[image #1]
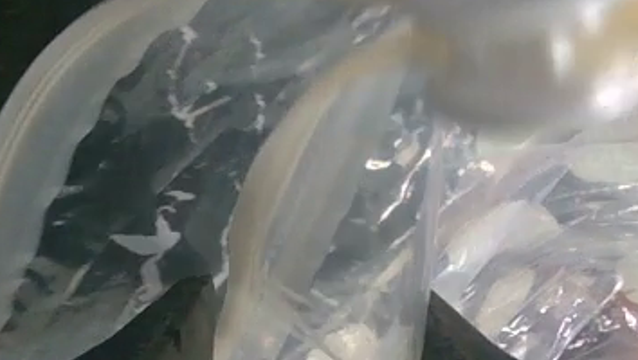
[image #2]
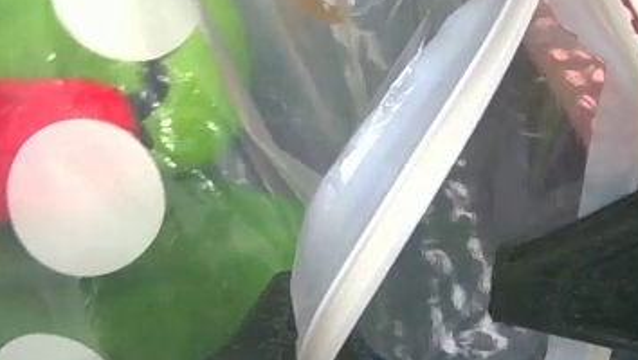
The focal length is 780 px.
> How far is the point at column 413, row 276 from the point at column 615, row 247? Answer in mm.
229 mm
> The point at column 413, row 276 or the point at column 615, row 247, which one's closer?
the point at column 615, row 247
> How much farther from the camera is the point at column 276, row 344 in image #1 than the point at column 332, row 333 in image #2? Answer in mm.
42 mm
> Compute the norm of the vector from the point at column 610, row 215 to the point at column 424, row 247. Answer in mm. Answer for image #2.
231 mm
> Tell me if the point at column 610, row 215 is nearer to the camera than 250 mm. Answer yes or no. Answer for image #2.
yes
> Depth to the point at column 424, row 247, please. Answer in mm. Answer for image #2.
366 mm
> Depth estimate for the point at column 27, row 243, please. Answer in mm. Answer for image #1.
118 mm
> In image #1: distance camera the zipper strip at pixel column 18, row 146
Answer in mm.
105 mm
